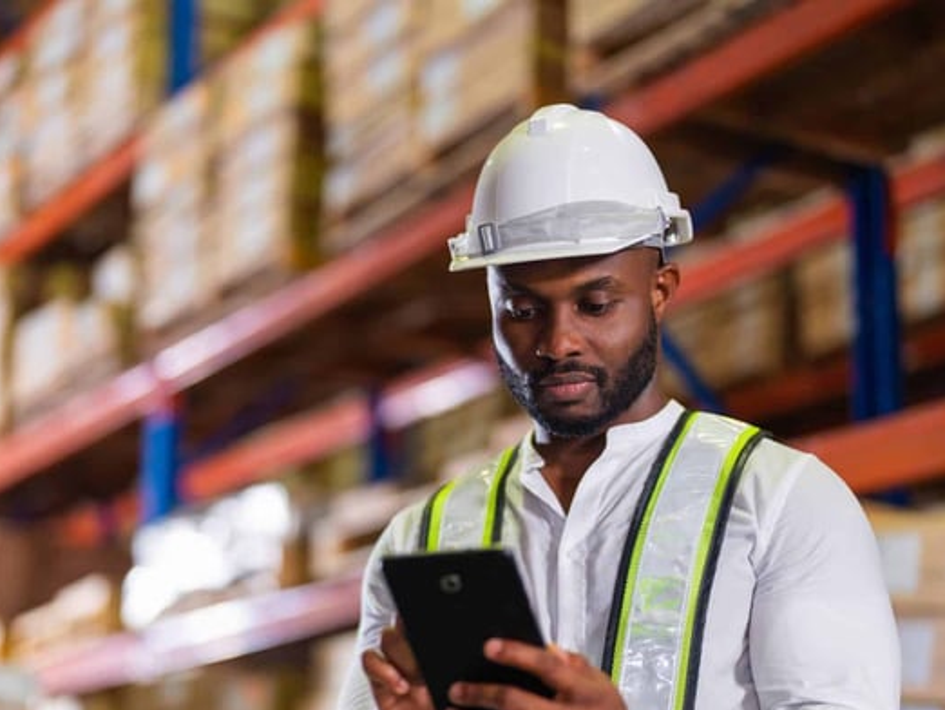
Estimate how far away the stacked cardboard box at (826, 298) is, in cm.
578.9
